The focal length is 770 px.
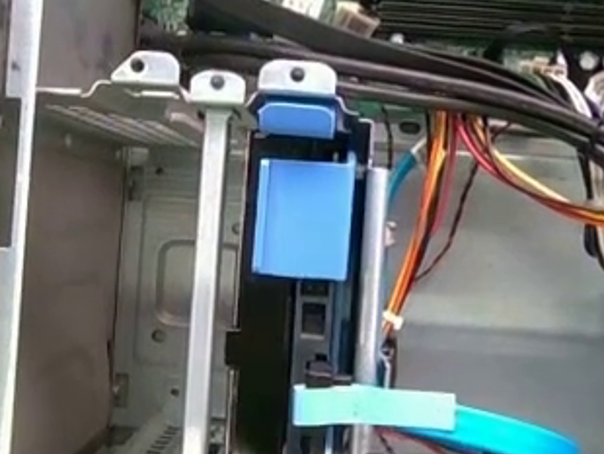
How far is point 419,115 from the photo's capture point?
31.8 centimetres

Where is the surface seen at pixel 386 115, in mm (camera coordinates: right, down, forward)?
(35, -46, 320)

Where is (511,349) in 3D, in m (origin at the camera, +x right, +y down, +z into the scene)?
(0.090, 0.053, 0.329)

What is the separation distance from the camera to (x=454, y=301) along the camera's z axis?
0.330 meters

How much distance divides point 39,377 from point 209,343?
8.8cm

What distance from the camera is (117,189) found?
1.060ft

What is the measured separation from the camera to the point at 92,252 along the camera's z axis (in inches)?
11.54

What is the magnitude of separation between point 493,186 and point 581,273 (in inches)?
2.11

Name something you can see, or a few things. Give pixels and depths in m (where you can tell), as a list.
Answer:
- disk [301,217]: 0.175 m
- blue flat cable [462,425]

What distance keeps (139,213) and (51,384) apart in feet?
0.329

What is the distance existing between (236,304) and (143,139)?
138mm

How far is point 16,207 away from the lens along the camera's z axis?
16.9cm

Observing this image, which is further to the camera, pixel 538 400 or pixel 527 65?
pixel 538 400

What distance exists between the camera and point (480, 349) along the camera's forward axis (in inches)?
12.98

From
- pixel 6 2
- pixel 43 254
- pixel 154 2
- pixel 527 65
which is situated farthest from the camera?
pixel 154 2

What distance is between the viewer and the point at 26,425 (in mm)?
226

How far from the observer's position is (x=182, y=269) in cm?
33.3

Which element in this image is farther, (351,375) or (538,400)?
(538,400)
